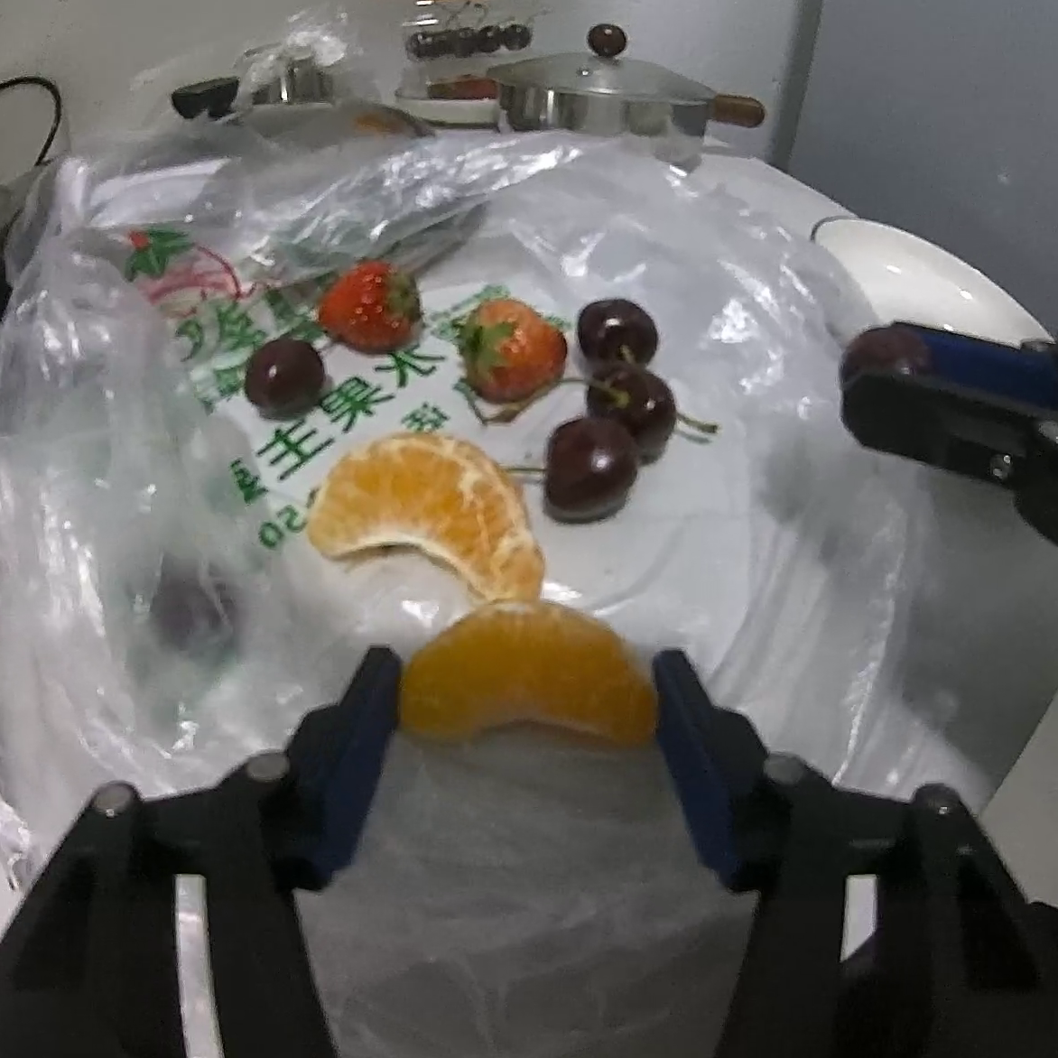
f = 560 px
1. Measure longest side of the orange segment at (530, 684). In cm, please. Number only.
5.2
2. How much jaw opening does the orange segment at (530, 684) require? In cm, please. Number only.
2.6
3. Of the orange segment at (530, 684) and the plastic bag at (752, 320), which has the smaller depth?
orange segment
